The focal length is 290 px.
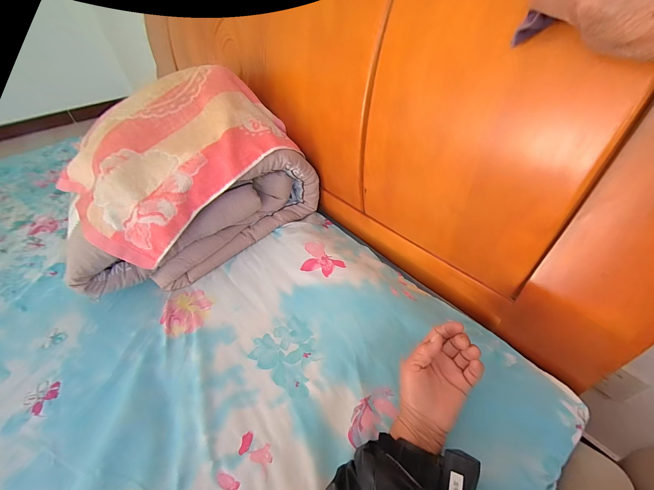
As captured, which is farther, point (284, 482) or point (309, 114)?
point (309, 114)

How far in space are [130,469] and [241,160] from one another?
0.47 metres

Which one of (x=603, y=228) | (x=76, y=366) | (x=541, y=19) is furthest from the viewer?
(x=76, y=366)

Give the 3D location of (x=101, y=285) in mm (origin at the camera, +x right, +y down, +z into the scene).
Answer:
(-396, 72, 506)

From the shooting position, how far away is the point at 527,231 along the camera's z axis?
1.185 ft

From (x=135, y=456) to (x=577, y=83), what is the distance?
64.7 cm

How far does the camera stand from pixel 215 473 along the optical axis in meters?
0.35

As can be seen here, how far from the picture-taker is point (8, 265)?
27.17 inches

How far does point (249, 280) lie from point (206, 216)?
14.9cm

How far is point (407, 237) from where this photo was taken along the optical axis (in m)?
0.55

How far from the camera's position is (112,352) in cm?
45.9

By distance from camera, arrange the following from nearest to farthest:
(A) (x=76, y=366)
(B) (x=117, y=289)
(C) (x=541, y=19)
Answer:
(C) (x=541, y=19) → (A) (x=76, y=366) → (B) (x=117, y=289)

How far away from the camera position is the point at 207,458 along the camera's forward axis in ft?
1.17

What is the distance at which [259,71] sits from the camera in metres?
0.68

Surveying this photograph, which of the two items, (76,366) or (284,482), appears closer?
(284,482)

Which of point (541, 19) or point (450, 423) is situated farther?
point (450, 423)

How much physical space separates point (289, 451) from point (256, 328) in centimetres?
18.3

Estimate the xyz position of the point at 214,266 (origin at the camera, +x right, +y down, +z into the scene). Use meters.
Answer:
(-0.241, 0.046, 0.614)

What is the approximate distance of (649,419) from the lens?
0.69 m

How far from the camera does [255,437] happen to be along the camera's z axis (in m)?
0.37

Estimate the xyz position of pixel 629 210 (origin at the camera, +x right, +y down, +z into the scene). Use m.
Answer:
(0.333, -0.038, 0.317)

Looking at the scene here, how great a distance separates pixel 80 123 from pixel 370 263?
6.410ft

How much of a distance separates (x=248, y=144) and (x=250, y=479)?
0.52m
